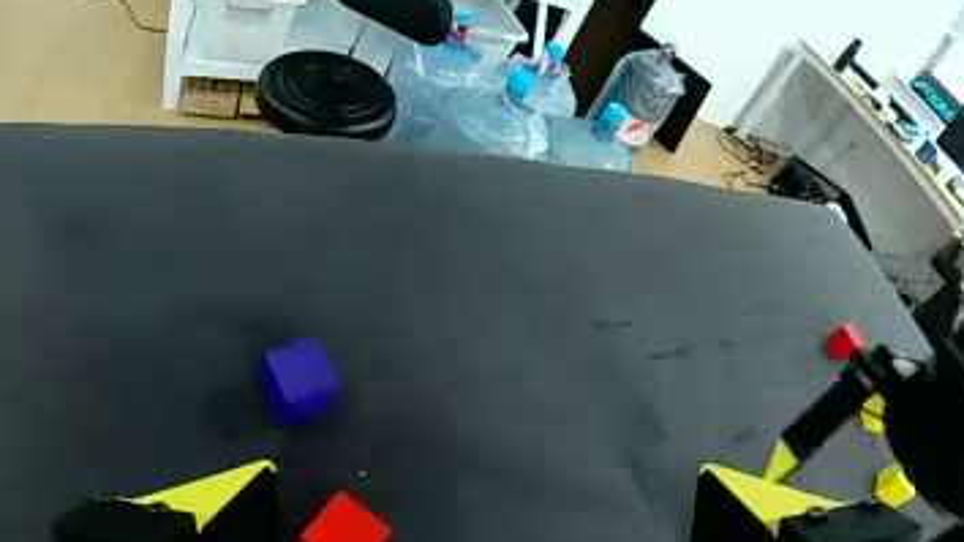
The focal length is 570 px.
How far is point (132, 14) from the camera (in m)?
1.594
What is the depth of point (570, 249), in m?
0.464
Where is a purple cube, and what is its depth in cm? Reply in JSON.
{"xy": [303, 385], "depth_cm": 26.3}
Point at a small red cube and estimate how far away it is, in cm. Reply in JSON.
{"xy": [344, 535], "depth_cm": 22.2}
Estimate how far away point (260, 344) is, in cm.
29.7
